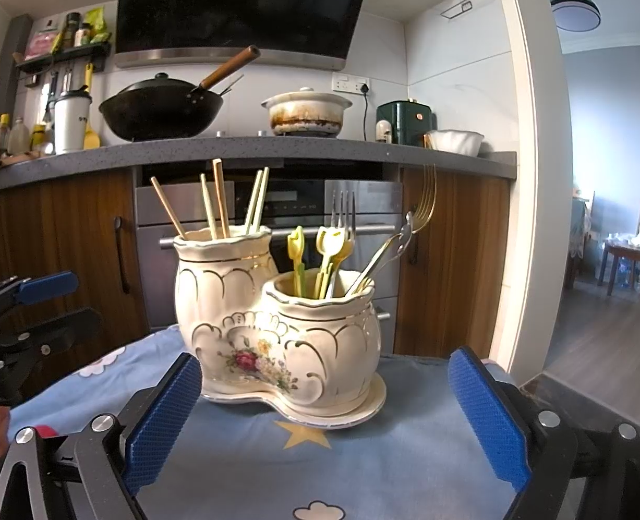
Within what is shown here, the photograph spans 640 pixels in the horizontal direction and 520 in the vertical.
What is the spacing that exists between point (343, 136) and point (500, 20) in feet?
2.627

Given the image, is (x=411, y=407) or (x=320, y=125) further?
(x=320, y=125)

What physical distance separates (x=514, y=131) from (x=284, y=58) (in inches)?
34.45

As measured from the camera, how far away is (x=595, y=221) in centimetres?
232.2

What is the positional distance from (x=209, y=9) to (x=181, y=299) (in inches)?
44.51

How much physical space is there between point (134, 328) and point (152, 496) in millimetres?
516

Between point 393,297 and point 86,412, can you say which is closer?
point 86,412

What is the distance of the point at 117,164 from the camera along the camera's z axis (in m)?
0.494

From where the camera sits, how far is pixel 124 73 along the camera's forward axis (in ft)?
2.964

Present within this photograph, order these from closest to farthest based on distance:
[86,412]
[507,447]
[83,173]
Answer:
[507,447] < [86,412] < [83,173]

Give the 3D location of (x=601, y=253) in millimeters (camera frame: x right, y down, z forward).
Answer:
(2691, -83, 2198)

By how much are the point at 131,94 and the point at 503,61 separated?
1124 millimetres

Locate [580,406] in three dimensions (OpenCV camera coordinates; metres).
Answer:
(0.960, 0.535, 0.799)

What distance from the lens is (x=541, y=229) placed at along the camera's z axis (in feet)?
2.745

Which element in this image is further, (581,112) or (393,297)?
(581,112)

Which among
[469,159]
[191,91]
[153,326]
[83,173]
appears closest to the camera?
[83,173]

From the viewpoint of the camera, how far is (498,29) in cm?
76.7

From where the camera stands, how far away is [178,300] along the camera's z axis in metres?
0.243

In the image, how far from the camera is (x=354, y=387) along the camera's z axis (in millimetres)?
223

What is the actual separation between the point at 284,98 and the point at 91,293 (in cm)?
71.3

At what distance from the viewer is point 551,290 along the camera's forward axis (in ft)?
3.074

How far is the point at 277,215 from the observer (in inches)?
25.91

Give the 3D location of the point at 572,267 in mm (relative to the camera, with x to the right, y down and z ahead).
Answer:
(2156, 50, 2123)
